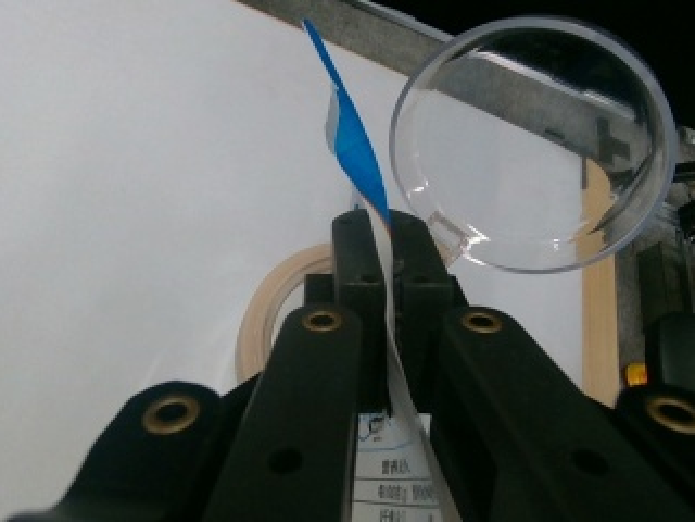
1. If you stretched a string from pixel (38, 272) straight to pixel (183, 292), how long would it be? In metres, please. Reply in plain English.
Going straight from pixel (38, 272) to pixel (183, 292) covers 0.068m.
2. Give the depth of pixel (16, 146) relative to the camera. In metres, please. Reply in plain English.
The depth at pixel (16, 146) is 0.247m.
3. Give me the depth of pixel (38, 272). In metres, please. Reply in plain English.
The distance between the camera and pixel (38, 272) comes out to 0.224m.
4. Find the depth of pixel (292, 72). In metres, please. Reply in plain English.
Along the camera's viewing axis, pixel (292, 72) is 0.330m out.
